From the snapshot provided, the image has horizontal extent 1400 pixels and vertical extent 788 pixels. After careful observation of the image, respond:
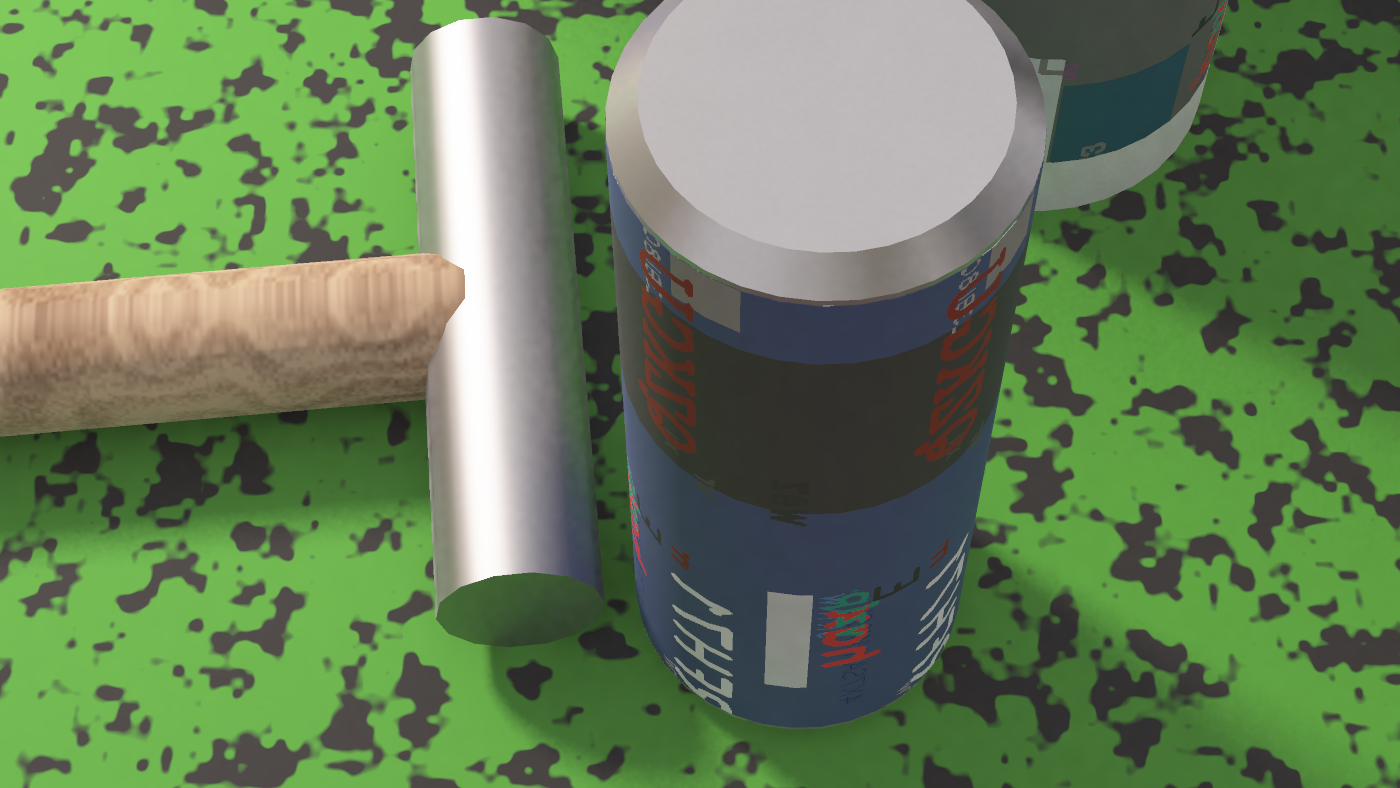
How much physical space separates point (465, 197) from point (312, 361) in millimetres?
38

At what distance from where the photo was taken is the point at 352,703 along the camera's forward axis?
0.40m

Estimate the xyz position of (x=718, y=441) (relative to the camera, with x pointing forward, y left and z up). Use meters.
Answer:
(0.317, -0.002, -0.006)

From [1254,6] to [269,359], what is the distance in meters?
0.20

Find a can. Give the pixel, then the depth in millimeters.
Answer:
(814, 332), 288 millimeters

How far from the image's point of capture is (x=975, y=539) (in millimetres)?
412

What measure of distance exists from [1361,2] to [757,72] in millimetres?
216

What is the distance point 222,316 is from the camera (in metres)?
0.41

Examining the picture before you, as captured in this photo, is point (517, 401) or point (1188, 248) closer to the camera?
point (517, 401)

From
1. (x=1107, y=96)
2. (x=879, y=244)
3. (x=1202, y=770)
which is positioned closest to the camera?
(x=879, y=244)

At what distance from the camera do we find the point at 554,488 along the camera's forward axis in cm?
39.0

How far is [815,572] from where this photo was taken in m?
0.34

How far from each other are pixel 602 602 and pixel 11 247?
0.440 feet

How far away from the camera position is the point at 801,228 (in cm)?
28.2

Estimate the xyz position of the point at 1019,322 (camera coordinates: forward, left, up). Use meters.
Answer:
(0.434, -0.056, 0.013)

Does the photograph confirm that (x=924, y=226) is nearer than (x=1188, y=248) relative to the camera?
Yes

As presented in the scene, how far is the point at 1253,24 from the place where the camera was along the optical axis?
1.533ft

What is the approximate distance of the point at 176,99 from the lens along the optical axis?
46.0 cm
